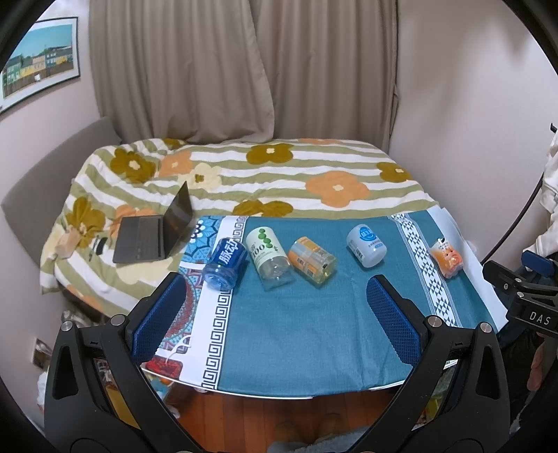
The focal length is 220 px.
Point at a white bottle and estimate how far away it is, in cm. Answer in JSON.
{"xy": [363, 243], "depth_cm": 39.8}
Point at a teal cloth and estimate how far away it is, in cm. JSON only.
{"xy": [299, 338], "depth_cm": 31.1}
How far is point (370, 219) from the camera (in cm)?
53.4
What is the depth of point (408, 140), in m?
1.184
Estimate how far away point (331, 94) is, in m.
1.320
